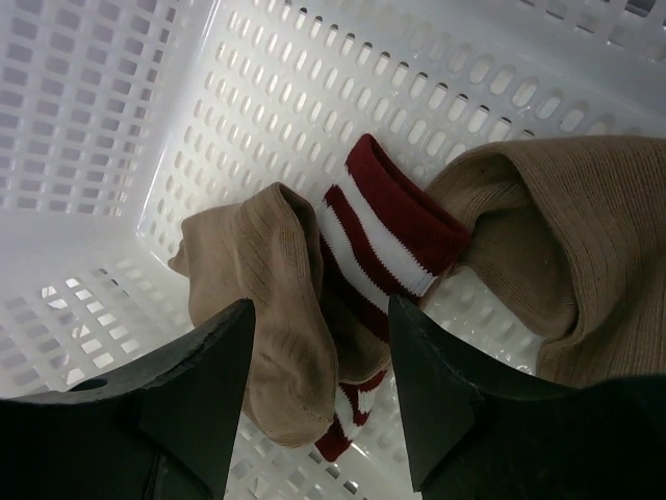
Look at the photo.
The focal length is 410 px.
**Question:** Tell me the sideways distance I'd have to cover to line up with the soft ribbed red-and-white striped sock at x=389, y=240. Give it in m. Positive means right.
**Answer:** 0.026

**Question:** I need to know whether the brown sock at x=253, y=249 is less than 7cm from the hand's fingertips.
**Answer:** Yes

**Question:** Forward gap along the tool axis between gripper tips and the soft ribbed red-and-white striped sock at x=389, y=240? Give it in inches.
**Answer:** 0.9

